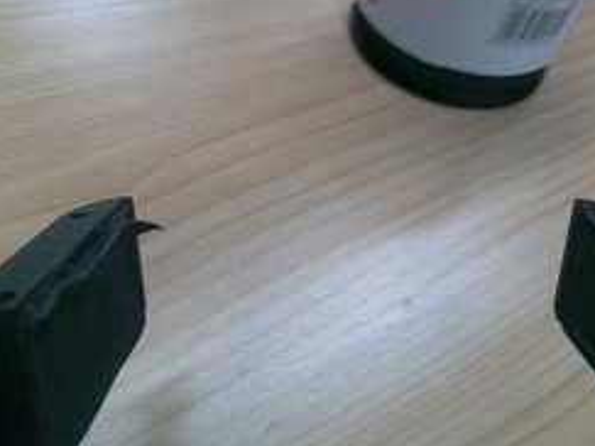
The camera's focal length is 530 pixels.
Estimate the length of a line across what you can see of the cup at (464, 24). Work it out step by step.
Actual span ≈ 7.9 cm
Edges: (348, 24), (569, 24)
Span in pixels = 569 − 348 = 221 px
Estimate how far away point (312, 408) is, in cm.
12.9
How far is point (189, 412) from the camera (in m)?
0.124
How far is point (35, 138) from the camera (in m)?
0.162
